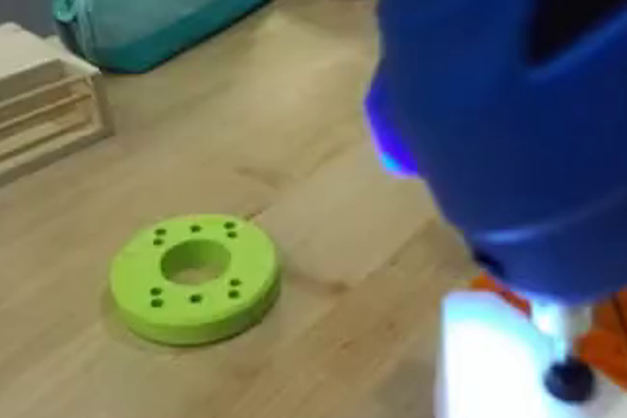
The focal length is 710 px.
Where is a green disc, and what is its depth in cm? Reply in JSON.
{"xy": [195, 267], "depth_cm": 40.4}
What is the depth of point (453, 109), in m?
0.104
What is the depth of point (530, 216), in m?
0.112
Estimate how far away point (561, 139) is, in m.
0.102
